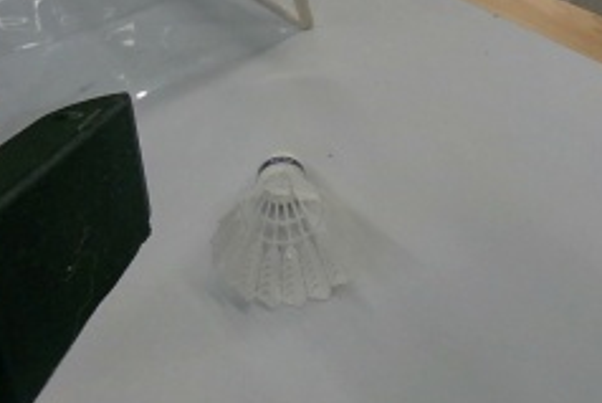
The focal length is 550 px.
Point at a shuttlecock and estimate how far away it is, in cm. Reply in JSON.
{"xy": [279, 236], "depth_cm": 27.6}
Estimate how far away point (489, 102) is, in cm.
36.2
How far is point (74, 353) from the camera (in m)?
0.23
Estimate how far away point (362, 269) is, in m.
0.27
